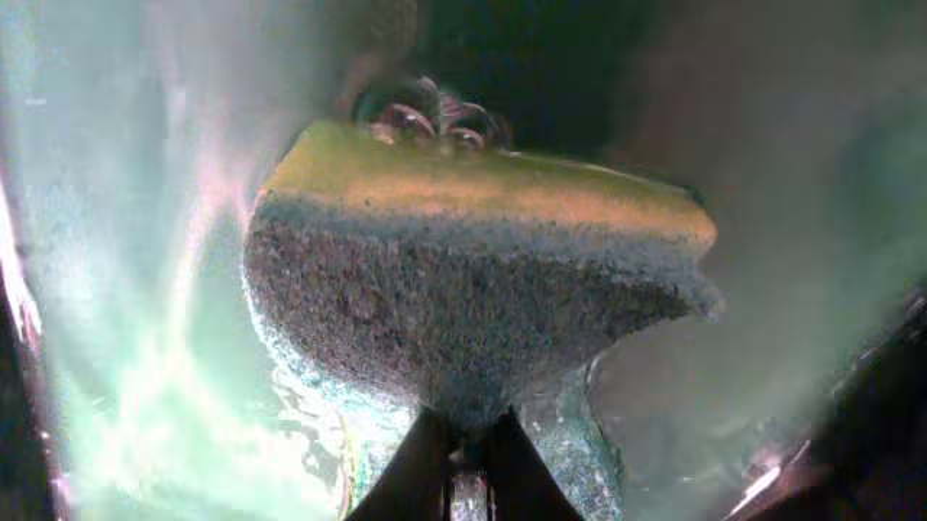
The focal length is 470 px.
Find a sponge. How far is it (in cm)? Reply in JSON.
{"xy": [449, 269], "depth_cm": 7.3}
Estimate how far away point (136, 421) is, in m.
0.120
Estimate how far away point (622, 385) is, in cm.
10.6
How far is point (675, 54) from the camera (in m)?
0.072
